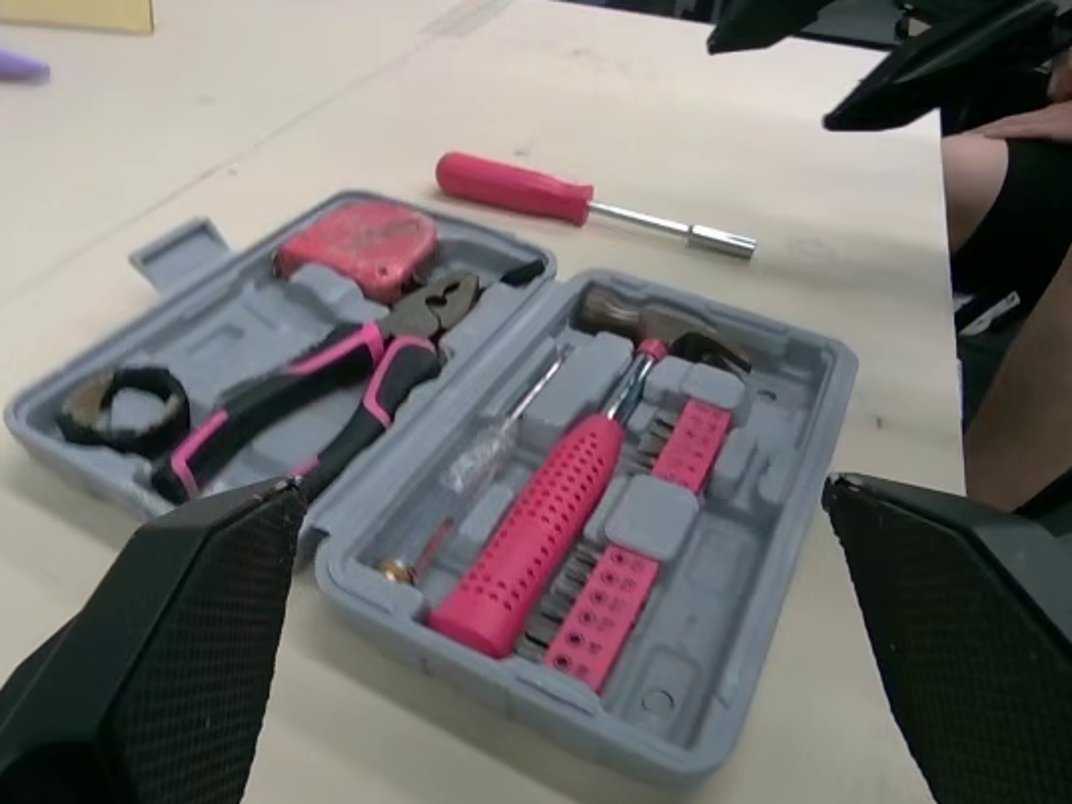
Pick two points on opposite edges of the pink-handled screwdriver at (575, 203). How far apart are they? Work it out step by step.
Actual size ~ 17.0 cm
Endpoints: (436, 169), (754, 248)
Size in pixels = sqrt((754 - 436)**2 + (248 - 169)**2) = 328 px
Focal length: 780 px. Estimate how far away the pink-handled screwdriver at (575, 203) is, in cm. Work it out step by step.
Distance from the camera = focal length * actual size / size in pixels = 780 * 17.0 / 328 = 40.4 cm
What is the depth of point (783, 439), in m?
0.265
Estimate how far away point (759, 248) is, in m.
0.377
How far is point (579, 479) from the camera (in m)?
0.236
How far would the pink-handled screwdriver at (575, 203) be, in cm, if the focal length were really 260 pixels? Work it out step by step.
Distance from the camera = focal length * actual size / size in pixels = 260 * 17.0 / 328 = 13.5 cm
